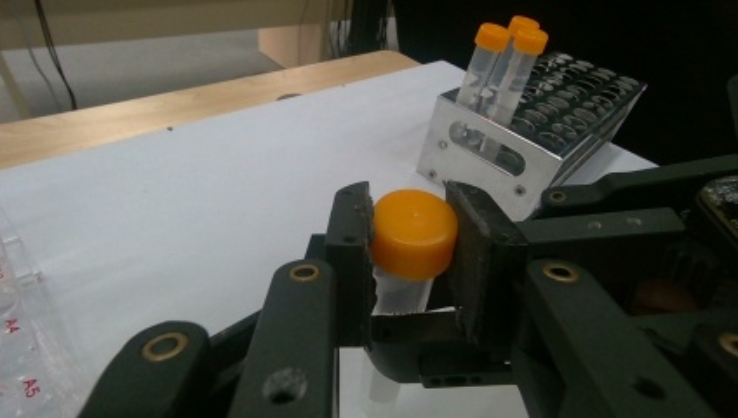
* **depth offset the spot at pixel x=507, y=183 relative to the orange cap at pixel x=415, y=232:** 18.9 cm.
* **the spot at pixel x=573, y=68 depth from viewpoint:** 38.7 cm.
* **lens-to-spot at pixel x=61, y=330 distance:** 18.5 cm.
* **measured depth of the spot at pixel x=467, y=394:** 19.4 cm.
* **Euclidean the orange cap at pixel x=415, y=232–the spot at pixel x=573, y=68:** 39.0 cm.
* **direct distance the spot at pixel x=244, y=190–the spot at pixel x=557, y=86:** 28.9 cm.
